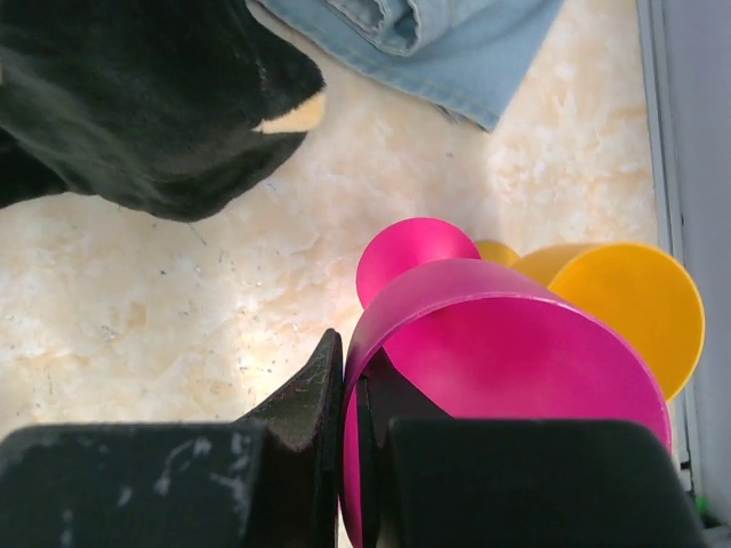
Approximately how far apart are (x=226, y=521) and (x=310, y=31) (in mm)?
349

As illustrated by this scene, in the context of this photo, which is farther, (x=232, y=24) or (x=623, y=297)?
(x=623, y=297)

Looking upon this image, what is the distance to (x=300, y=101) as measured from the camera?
0.241m

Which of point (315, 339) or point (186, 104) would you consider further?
point (315, 339)

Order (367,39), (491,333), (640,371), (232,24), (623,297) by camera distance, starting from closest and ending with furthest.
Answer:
1. (640,371)
2. (491,333)
3. (232,24)
4. (623,297)
5. (367,39)

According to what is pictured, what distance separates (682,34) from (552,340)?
14.23 inches

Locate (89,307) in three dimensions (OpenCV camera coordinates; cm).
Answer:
(-20.5, 2.2, 33.0)

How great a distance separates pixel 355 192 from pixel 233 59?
15.2 centimetres

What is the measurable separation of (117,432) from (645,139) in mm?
438

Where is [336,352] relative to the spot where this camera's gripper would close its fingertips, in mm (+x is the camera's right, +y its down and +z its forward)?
(-4, 0, -28)

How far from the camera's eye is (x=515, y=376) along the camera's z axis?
0.529 ft

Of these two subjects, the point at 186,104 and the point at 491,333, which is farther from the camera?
the point at 186,104

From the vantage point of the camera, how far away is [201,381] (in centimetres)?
34.5

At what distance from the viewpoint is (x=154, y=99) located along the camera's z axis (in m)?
0.202

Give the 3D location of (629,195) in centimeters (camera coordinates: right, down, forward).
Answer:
(22.1, -6.9, 37.1)

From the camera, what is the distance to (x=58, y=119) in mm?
213

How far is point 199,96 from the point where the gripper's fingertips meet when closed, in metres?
0.141

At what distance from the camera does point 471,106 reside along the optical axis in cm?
32.2

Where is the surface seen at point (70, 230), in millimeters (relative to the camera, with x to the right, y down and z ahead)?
(-215, -35, 323)

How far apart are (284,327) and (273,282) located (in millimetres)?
36

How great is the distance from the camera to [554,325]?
0.148 metres

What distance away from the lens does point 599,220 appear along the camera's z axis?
0.370 metres

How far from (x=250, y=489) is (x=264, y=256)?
32.0 centimetres

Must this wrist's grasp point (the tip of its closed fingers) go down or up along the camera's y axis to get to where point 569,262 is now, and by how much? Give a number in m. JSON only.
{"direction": "up", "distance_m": 0.027}

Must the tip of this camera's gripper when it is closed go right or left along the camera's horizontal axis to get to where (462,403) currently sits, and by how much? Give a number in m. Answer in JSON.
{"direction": "right", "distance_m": 0.040}

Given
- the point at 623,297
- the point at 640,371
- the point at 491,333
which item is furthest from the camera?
the point at 623,297

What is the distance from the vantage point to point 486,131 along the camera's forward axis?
1.142 feet
